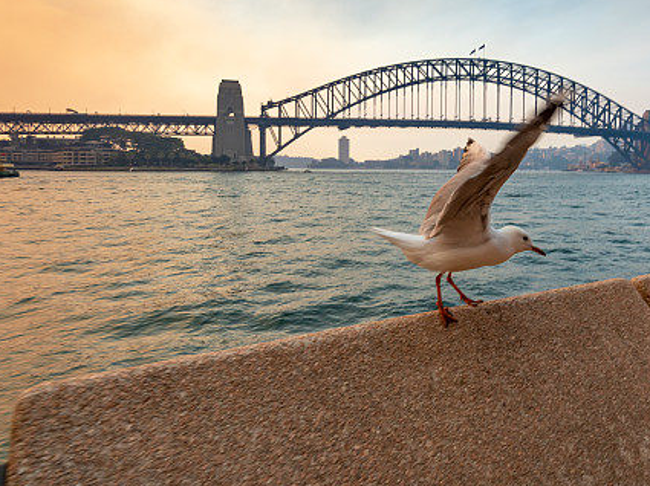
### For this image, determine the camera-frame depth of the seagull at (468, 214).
~1040 millimeters.

